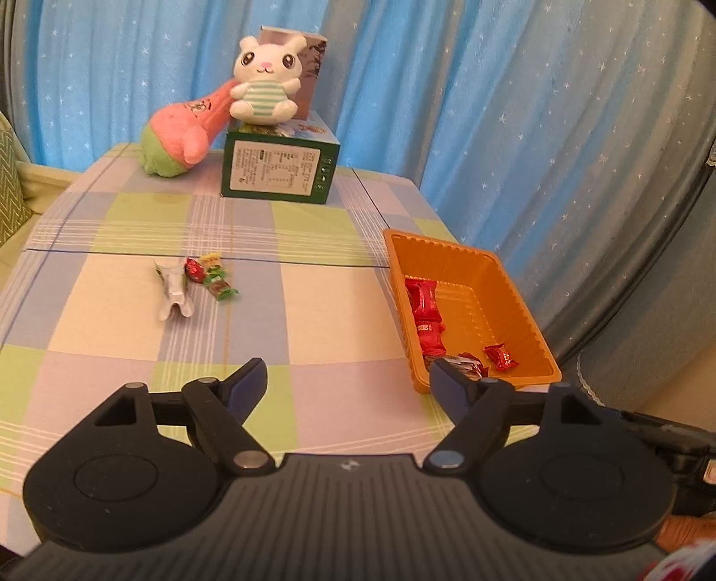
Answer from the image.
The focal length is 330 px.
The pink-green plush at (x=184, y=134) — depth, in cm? 52.3 centimeters
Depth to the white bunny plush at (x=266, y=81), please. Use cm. 48.8 centimeters
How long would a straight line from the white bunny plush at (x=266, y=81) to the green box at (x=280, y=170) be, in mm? 167 millimeters
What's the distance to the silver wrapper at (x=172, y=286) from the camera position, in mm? 362 millimeters
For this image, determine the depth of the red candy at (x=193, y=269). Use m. 0.397 meters
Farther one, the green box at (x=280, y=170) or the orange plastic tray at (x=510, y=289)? The green box
